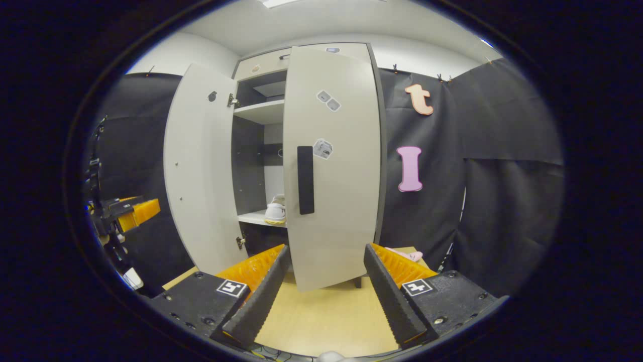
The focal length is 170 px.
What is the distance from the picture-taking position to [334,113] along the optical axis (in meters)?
0.350

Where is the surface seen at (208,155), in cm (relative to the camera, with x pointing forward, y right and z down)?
(38.2, -34.3, -10.0)

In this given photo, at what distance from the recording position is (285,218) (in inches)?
19.13

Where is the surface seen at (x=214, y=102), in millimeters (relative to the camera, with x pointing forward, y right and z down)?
(359, -347, -300)

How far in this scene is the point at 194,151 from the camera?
12.77 inches

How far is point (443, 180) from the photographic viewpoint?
841 millimetres

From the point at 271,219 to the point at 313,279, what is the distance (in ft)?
0.790

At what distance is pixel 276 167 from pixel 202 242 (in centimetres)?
51.4

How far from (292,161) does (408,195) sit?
0.840 m

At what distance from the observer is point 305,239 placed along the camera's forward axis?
0.360 metres

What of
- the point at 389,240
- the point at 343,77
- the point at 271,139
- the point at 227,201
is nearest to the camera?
the point at 343,77

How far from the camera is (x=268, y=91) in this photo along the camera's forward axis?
61.2cm

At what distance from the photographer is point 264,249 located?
0.621 m

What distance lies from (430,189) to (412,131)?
1.418ft

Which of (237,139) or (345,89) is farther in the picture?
(237,139)

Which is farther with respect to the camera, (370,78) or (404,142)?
(404,142)

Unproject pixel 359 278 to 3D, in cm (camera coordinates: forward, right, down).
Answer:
(52.2, 14.1, 41.7)

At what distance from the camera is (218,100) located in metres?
0.373

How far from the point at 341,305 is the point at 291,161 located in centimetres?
57.1

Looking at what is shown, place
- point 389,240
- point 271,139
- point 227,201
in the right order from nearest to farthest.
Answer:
1. point 227,201
2. point 271,139
3. point 389,240

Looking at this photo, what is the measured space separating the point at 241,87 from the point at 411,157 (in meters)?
0.991

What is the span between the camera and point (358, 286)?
51.4 centimetres

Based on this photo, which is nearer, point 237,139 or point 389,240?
point 237,139
